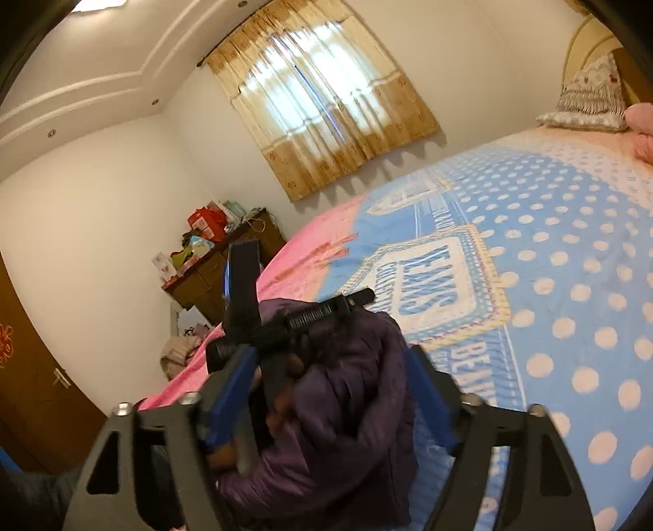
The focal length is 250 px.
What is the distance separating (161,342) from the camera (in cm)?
162.1

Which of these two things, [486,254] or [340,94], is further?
[340,94]

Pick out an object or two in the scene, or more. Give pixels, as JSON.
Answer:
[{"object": "wooden cabinet", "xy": [220, 274]}, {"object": "heaped jacket", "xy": [351, 409]}]

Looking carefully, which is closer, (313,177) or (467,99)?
(467,99)

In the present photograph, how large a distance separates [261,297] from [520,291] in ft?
2.212

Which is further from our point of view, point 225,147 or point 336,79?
point 225,147

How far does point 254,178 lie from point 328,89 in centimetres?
112.6

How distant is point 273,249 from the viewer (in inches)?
92.85

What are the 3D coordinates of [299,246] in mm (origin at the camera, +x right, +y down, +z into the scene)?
(-119, -126, 1012)

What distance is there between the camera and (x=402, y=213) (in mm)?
736

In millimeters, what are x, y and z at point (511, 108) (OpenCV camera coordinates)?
(1423, -1312, 1205)

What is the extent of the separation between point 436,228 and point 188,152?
2.845 meters

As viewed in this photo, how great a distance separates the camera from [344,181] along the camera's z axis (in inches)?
81.48

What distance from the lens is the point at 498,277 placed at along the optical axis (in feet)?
0.988

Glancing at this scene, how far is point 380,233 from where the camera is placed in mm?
688

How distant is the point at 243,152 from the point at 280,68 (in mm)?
908

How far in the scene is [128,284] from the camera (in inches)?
59.54

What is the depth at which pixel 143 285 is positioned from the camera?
5.344 feet
